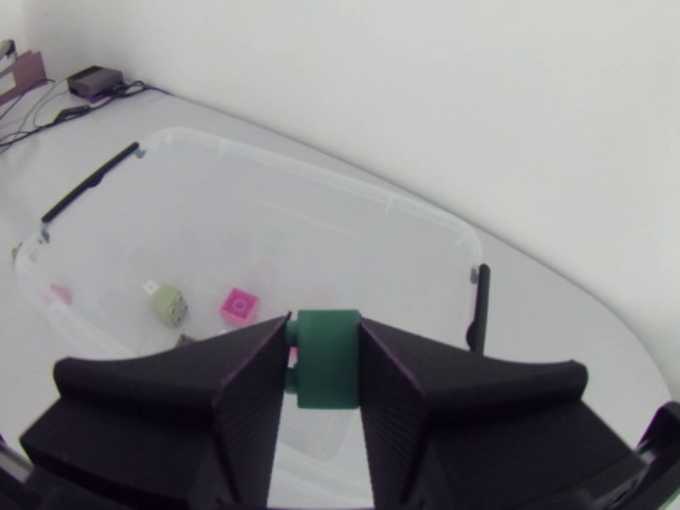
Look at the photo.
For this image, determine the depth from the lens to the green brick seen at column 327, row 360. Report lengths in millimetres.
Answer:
93
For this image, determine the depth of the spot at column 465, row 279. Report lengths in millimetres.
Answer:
199
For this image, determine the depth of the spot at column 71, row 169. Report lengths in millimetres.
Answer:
443
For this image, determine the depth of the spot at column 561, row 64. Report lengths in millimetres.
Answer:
283
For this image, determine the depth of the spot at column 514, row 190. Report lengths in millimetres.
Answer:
435
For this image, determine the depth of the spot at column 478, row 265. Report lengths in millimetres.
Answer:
195
